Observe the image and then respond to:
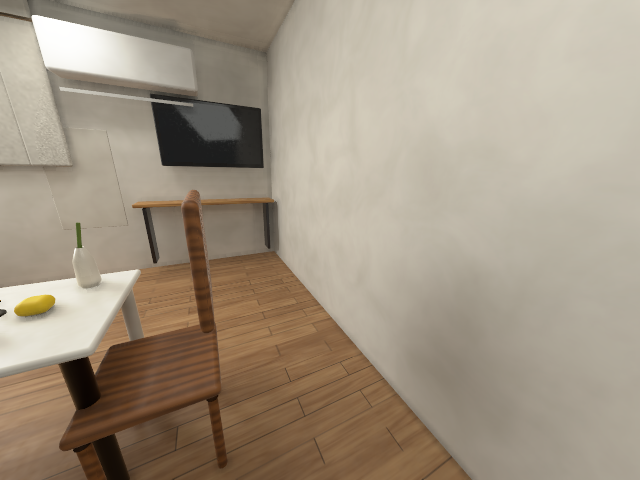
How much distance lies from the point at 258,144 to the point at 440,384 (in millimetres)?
3230

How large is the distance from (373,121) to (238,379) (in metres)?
1.82

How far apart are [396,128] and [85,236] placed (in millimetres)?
3593

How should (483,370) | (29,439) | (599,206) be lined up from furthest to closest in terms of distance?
(29,439)
(483,370)
(599,206)

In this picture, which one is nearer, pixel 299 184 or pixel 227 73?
pixel 299 184

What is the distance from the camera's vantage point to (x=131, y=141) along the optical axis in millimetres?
2675

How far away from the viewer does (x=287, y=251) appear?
3.17 metres

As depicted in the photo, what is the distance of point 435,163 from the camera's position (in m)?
1.01

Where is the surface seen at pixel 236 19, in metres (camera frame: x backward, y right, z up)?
(-2.369, -0.869, 2.294)

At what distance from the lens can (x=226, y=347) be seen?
1.75 m

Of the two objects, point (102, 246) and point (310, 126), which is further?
point (102, 246)

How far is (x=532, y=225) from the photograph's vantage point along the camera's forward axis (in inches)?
28.81

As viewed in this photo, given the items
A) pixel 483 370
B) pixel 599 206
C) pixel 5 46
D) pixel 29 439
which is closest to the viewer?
pixel 599 206

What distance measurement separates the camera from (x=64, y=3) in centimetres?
218.7

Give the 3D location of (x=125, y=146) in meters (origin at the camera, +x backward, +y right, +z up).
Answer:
(-2.664, -2.275, 1.094)

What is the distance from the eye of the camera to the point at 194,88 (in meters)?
2.59

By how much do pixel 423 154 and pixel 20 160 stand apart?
372.5 centimetres

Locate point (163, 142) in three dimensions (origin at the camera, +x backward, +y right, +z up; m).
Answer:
(-2.702, -1.857, 1.157)

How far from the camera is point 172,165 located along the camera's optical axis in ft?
9.29

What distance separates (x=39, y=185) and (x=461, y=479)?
4253mm

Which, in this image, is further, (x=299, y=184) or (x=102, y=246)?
(x=102, y=246)

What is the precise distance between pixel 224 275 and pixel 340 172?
2075 mm

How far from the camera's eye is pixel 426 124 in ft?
3.38
